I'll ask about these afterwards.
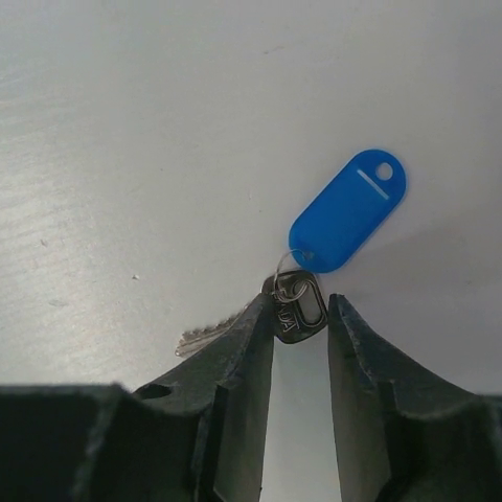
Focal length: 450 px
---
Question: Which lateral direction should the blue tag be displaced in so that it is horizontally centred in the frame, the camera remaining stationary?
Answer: left

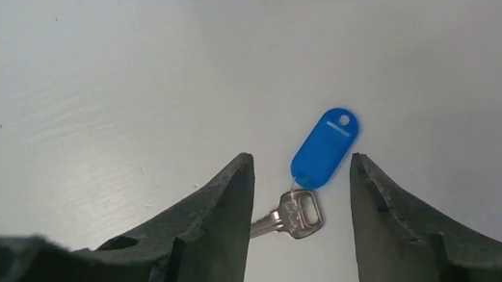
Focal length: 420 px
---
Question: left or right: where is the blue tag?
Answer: right

